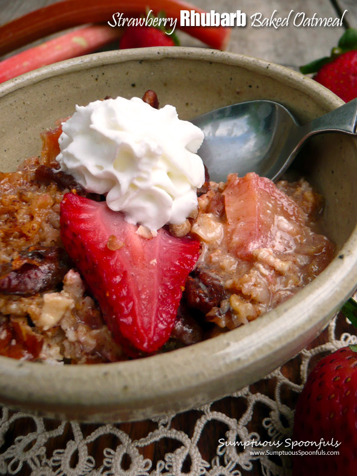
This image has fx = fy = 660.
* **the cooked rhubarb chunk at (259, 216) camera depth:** 18 centimetres.
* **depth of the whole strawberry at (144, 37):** 29 centimetres.
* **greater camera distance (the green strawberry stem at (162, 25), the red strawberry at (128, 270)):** The green strawberry stem.
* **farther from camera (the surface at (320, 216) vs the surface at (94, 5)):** The surface at (94, 5).
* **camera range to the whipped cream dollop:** 17 centimetres.
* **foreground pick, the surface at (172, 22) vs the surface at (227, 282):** The surface at (227, 282).
